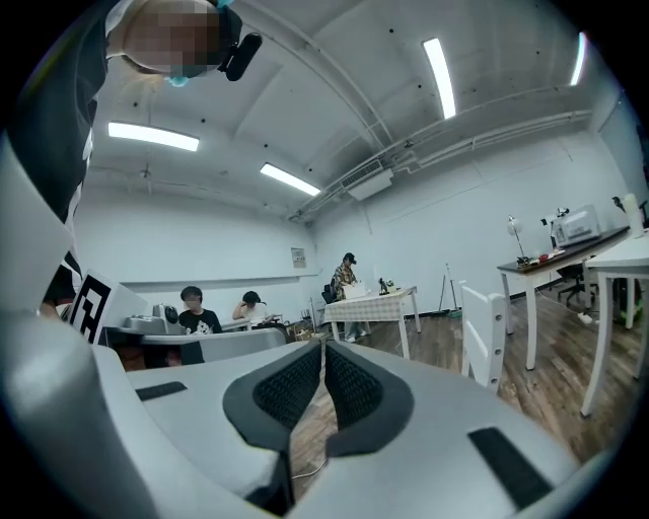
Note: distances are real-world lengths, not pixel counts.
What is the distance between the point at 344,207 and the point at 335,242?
39.02 inches

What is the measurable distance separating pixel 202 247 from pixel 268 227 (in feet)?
5.153

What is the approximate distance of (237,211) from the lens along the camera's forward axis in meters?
3.010

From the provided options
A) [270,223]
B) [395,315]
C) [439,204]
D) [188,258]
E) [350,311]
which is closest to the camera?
[395,315]

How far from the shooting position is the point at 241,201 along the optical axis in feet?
9.675

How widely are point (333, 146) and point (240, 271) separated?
118.14 inches

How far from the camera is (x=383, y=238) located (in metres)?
3.255

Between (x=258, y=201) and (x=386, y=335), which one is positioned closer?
(x=386, y=335)

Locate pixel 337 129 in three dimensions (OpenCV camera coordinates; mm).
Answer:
(244, -2316, 2126)

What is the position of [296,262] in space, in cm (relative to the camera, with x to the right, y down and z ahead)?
(-68.5, -3.4, 391.1)

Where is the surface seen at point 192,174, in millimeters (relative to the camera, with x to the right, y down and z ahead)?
(-2367, -1605, 2022)

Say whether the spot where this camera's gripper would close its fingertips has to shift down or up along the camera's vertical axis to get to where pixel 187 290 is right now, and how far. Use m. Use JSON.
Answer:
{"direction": "down", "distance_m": 0.193}

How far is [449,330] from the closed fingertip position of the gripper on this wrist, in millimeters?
2546

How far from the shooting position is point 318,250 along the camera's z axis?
4489 mm

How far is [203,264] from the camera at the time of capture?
7.558ft

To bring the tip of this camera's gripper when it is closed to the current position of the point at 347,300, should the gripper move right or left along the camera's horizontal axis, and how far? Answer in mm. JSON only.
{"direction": "right", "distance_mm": 360}

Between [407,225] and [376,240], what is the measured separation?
2.465 feet

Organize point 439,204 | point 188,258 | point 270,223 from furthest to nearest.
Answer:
point 270,223 → point 439,204 → point 188,258

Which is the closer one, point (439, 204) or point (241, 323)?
point (241, 323)

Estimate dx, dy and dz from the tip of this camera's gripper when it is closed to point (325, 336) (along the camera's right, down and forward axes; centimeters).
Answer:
(5.0, 151.6, 300.2)

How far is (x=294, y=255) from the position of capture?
3.910 meters

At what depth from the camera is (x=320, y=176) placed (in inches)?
125.31

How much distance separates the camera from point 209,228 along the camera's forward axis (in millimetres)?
2498

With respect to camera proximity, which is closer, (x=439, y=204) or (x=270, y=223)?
(x=439, y=204)

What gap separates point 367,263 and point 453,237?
6.208 feet

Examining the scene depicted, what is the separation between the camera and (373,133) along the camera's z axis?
6.902 feet

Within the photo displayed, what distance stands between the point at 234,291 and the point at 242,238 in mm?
1104
